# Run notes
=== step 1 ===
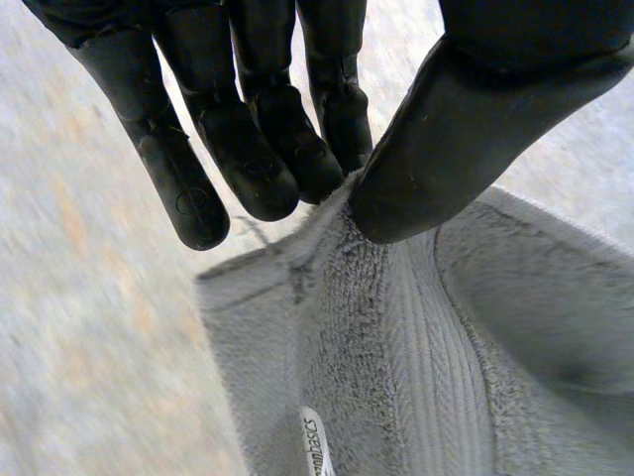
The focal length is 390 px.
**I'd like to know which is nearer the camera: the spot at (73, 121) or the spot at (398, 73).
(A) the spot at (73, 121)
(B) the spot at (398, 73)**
A

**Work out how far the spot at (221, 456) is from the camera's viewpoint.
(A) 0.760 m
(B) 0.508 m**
B

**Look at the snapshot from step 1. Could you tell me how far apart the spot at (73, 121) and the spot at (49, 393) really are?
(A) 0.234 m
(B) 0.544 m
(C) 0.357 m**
C

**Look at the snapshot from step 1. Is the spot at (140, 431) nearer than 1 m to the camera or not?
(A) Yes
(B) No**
A

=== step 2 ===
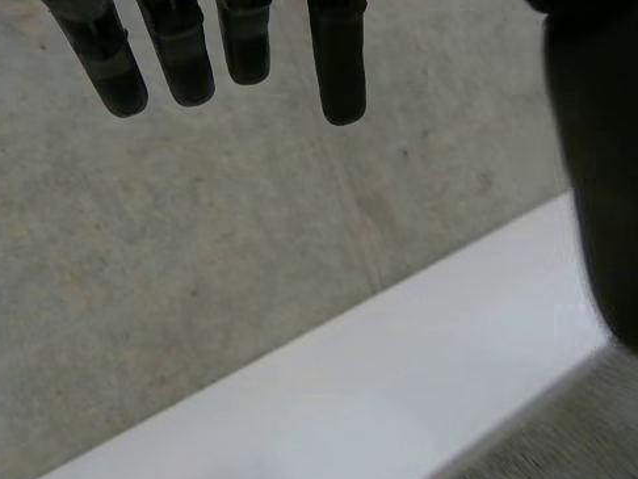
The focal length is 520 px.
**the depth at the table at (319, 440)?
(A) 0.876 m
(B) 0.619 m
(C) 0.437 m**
C

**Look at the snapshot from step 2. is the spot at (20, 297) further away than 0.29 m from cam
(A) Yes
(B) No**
A

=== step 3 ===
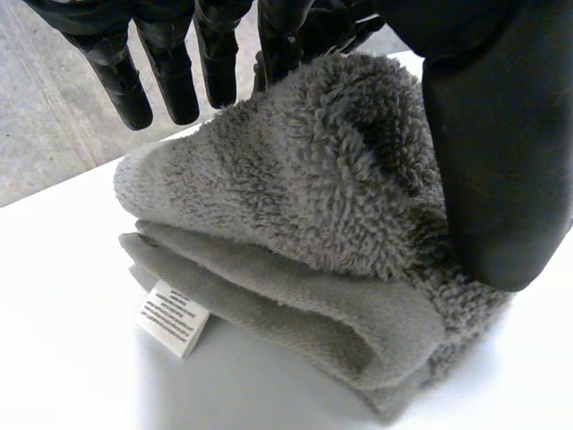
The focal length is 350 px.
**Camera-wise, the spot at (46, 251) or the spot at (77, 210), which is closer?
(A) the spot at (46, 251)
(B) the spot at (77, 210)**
A

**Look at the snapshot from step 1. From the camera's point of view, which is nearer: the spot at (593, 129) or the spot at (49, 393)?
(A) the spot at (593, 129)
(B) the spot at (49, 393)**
B

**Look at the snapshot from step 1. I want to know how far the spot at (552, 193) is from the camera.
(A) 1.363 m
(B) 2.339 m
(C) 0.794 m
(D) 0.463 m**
C

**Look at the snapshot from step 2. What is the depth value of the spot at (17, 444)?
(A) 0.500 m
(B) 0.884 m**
A

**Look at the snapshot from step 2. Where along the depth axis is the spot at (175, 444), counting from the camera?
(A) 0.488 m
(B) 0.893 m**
A

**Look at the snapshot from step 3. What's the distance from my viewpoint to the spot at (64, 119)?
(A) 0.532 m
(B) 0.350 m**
A

